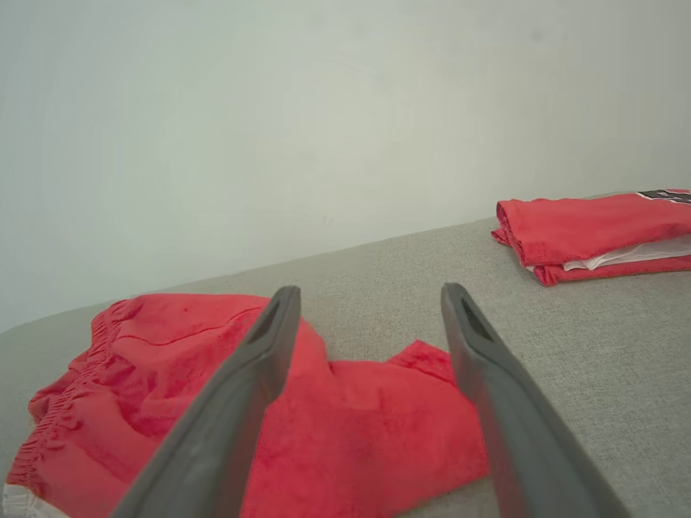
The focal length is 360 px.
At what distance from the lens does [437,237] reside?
434 millimetres

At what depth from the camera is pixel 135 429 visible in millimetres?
204

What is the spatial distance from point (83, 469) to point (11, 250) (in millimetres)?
774

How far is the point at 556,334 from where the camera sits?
228 mm

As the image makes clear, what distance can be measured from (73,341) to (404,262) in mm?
364

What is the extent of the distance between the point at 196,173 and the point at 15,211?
1.236 feet

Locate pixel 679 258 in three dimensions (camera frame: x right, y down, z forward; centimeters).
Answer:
(27.2, -0.2, 25.5)

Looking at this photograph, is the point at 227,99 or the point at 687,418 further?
the point at 227,99

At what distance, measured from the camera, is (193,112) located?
23.94 inches

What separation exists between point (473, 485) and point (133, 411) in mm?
197

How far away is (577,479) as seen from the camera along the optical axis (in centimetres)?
4.8

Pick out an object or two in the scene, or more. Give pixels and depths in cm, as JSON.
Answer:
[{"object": "folded garment", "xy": [634, 229], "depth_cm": 26.2}]

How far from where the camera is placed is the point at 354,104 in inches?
22.61

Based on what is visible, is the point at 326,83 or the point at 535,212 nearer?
the point at 535,212

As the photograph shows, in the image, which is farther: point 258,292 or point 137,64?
point 137,64

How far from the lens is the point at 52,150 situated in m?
0.660

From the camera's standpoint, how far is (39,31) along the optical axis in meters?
0.587

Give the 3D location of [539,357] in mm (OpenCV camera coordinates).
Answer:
(127, 65, 214)
